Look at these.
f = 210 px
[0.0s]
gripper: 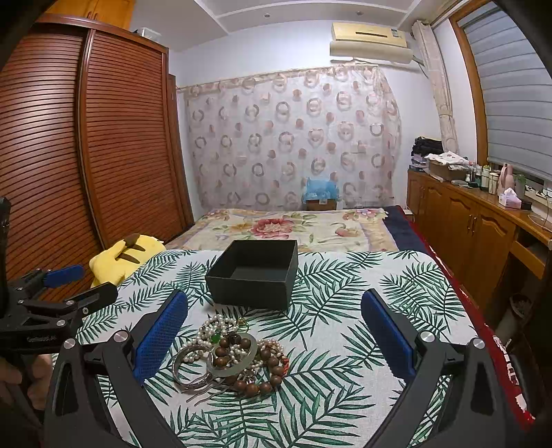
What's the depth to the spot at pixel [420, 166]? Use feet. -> Around 5.4 ft.
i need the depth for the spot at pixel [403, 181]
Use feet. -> Around 6.4 ft.
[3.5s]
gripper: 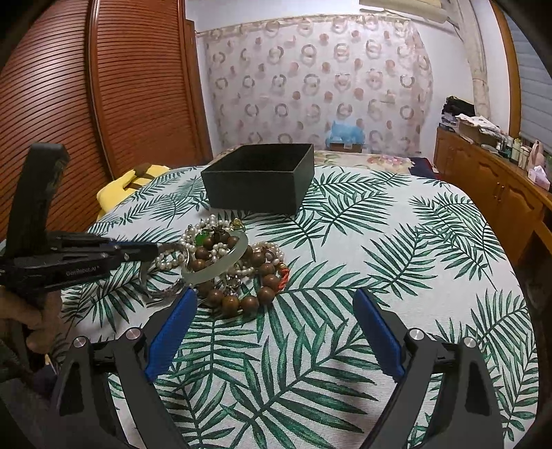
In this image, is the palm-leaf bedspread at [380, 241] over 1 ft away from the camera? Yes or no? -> No.
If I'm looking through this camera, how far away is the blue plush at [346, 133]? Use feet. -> Around 5.8 ft.
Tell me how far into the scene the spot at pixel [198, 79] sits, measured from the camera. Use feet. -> Around 5.7 ft.
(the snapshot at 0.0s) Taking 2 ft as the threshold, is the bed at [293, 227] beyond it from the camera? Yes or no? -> Yes.
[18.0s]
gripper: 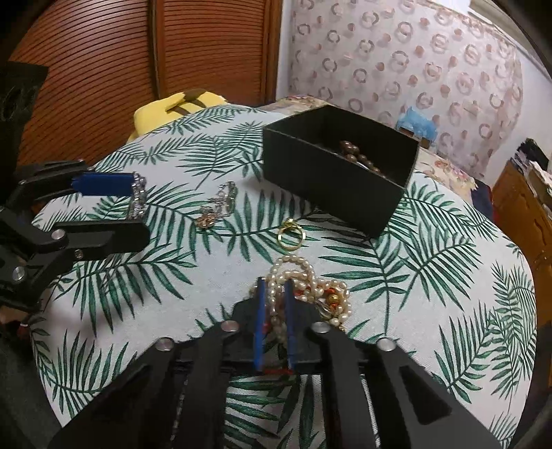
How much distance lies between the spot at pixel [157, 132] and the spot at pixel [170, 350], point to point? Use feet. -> Around 1.2 ft.
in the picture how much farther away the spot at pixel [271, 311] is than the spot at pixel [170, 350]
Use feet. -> Around 0.2 ft.
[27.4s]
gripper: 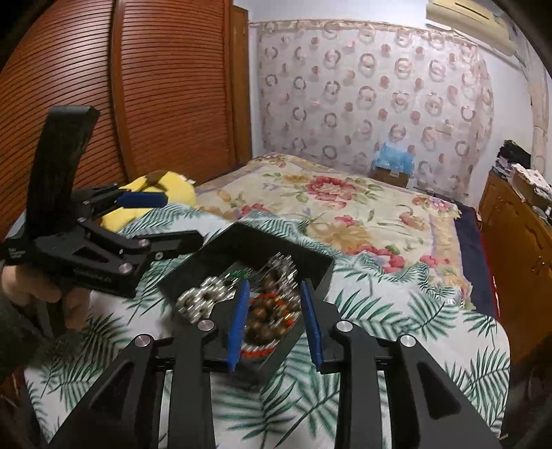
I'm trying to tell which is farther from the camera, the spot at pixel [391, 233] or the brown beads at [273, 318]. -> The spot at pixel [391, 233].
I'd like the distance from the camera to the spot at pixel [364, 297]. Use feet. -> Around 0.7 ft.
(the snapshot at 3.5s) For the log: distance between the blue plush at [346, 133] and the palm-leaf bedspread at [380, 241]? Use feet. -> Around 6.3 ft.
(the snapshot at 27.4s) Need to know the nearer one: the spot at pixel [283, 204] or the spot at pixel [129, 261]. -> The spot at pixel [129, 261].
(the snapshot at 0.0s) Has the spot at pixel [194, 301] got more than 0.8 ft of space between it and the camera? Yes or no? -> Yes.
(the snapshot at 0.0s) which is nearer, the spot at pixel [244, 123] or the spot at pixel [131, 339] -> The spot at pixel [131, 339].
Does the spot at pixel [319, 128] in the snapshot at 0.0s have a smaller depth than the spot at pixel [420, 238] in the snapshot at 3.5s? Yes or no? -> No.
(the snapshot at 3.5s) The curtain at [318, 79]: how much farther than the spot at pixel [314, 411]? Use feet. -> Around 5.0 ft.
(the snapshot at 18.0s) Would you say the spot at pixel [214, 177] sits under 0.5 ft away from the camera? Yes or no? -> No.
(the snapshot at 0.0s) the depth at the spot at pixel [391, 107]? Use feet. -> Around 5.4 ft.
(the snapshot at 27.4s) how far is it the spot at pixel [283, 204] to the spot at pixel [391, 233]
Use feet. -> Around 1.6 ft.
